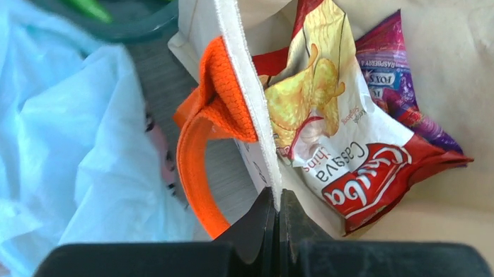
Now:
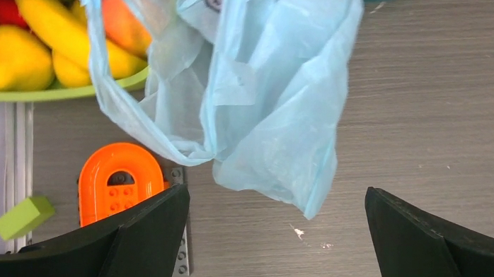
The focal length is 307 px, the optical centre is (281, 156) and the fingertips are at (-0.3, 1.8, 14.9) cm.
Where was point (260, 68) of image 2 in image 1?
[38, 187]
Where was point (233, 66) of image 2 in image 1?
[3, 200]
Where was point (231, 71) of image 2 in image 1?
[3, 204]
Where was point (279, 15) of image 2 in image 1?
[28, 127]
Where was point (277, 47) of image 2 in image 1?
[45, 158]
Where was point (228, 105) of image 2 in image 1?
[20, 233]
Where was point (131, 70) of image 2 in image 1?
out of view
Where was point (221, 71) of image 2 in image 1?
out of view
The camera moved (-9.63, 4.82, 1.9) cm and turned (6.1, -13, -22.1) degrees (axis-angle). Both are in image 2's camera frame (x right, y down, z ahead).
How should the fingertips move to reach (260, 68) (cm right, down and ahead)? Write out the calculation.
In image 1: (38, 187)
Lens distortion: small
Without the rotation = (38, 187) rotated by (-6.1, 13, 22.1) degrees = (134, 144)
Shift in x = 134 - 260 = -126 px
Pixels from centre = 134 - 281 = -147 px
Depth = (focal length · move right - pixels from centre · move ahead) / shift = (307 · (-9.63) - (-147) · 1.9) / (-126) = (-2956.41 - (-279.3)) / (-126) = -2677.11 / (-126) = 21.2 cm
Right of the camera = (x - centre x) · depth / focal length = (260 - 281) · 21.2 / 307 = -1.5 cm
Down from the camera = (y - centre y) · depth / focal length = (68 - 156) · 21.2 / 307 = -6.1 cm
Offset = (right, down, depth) - fingertips = (-1.5, -6.1, 21.2) - (-0.3, 1.8, 14.9) = (-1.2, -7.9, 6.3) cm
Would the fingertips close on that exact spot? no
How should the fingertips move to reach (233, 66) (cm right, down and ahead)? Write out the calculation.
In image 1: (3, 200)
Lens distortion: small
Without the rotation = (3, 200) rotated by (-6.1, 13, 22.1) degrees = (106, 143)
Shift in x = 106 - 233 = -127 px
Pixels from centre = 106 - 281 = -175 px
Depth = (focal length · move right - pixels from centre · move ahead) / shift = (307 · (-9.63) - (-175) · 1.9) / (-127) = (-2956.41 - (-332.5)) / (-127) = -2623.91 / (-127) = 20.7 cm
Right of the camera = (x - centre x) · depth / focal length = (233 - 281) · 20.7 / 307 = -3.2 cm
Down from the camera = (y - centre y) · depth / focal length = (66 - 156) · 20.7 / 307 = -6.1 cm
Offset = (right, down, depth) - fingertips = (-3.2, -6.1, 20.7) - (-0.3, 1.8, 14.9) = (-2.9, -7.9, 5.8) cm
Would the fingertips close on that exact spot? no
